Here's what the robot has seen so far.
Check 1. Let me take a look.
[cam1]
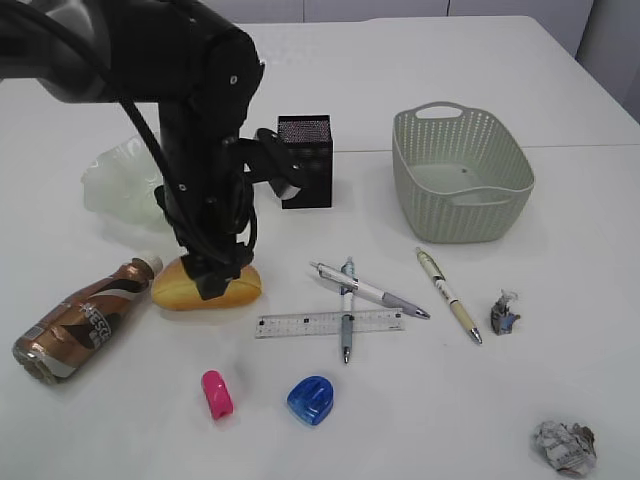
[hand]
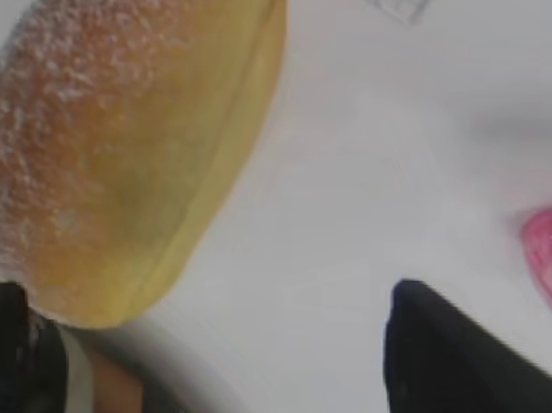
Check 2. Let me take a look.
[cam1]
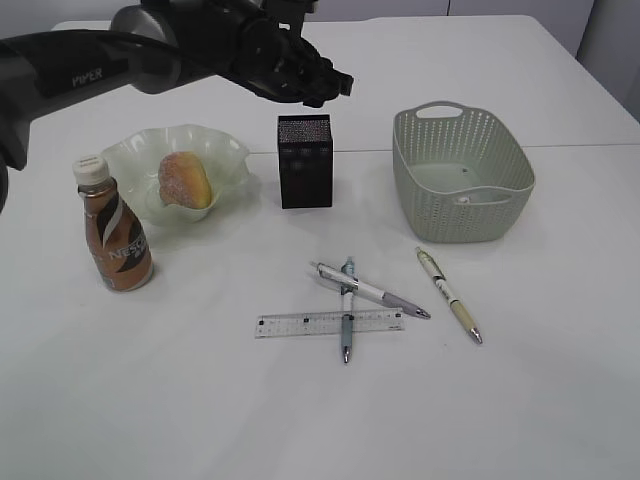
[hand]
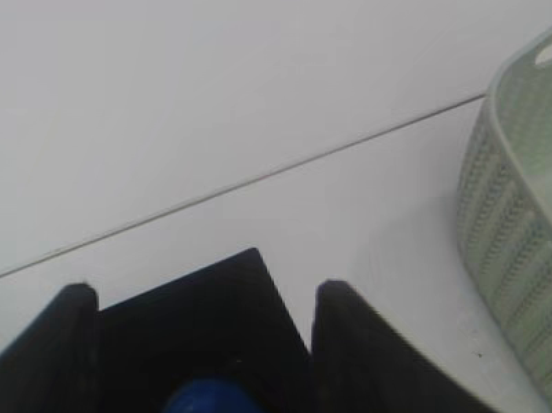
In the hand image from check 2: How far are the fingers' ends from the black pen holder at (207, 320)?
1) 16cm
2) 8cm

2) 8cm

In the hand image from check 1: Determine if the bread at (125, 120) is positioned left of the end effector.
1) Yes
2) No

1) Yes

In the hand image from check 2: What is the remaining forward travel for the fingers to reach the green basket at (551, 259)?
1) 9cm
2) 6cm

1) 9cm

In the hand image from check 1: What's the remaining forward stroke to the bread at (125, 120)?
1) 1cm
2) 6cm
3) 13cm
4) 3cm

4) 3cm

